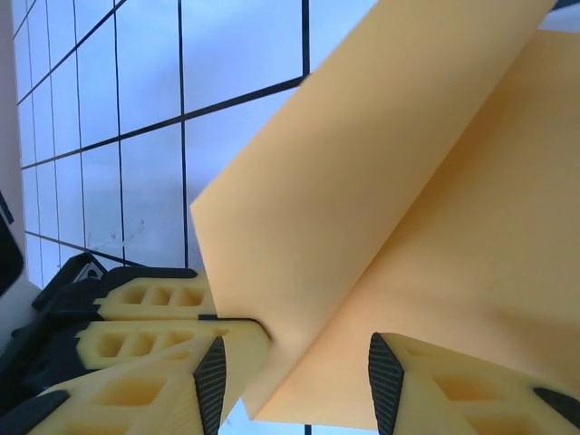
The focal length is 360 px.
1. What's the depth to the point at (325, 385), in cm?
14.8 cm
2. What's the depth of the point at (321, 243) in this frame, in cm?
10.4 cm
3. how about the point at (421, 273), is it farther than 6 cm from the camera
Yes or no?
yes
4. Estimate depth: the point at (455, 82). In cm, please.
7.9 cm
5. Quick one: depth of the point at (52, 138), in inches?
16.9 in
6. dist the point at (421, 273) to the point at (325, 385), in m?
0.066 m
